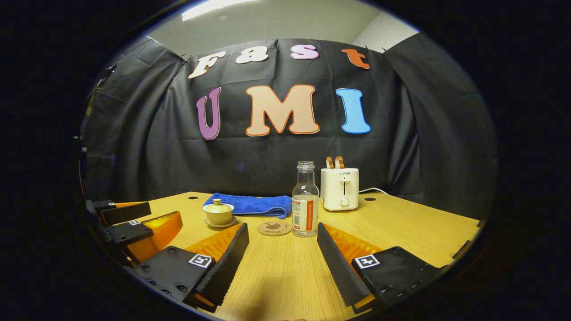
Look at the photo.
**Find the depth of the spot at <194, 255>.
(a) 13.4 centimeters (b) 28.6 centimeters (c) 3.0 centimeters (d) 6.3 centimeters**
d

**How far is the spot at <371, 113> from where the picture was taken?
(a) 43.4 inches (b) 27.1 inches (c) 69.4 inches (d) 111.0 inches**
b

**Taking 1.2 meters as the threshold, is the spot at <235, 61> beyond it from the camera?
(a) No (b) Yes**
a

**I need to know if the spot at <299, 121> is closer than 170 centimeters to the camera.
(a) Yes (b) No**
a

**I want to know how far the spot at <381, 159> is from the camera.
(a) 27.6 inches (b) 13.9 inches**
a

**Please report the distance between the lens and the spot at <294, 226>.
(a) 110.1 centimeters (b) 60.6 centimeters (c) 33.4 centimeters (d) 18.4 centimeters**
c

